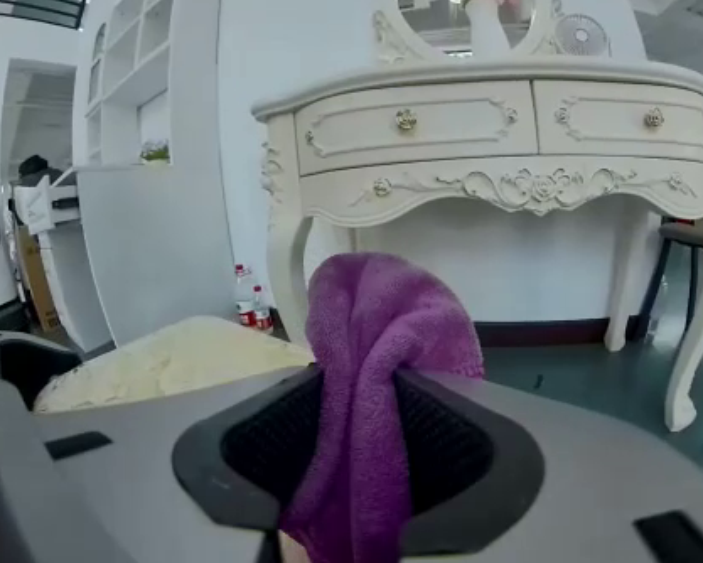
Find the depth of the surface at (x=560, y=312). 73 centimetres
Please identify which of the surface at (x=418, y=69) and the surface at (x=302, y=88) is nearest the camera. the surface at (x=418, y=69)
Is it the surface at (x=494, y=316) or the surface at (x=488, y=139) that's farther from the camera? the surface at (x=494, y=316)
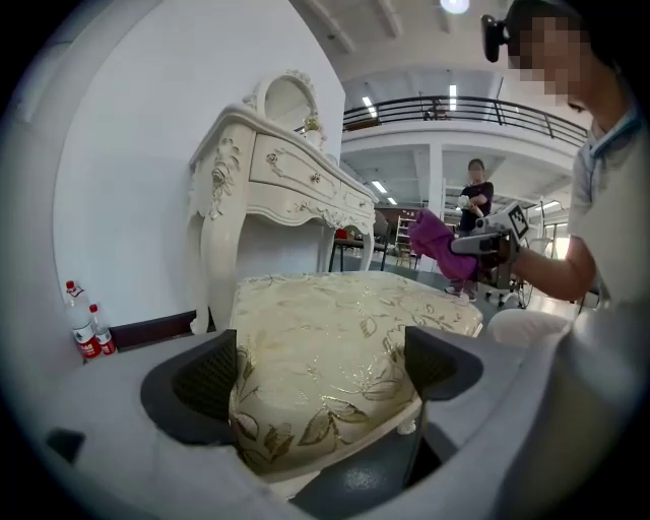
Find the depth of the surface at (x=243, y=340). 9 centimetres
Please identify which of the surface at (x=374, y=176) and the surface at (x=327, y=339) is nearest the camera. the surface at (x=327, y=339)
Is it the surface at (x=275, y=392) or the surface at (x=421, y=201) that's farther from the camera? the surface at (x=421, y=201)
